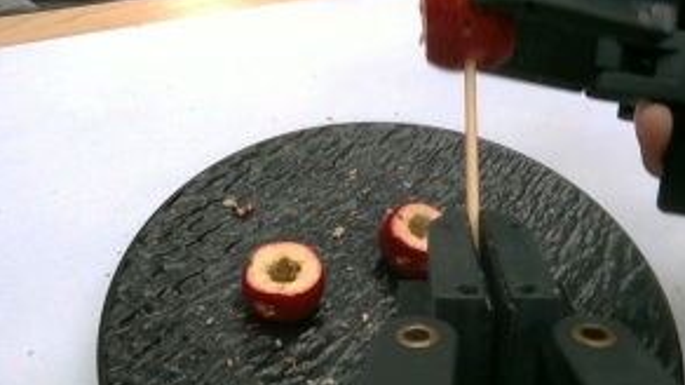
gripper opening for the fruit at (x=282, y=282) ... 2.8 centimetres.
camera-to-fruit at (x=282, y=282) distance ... 18.4 centimetres.
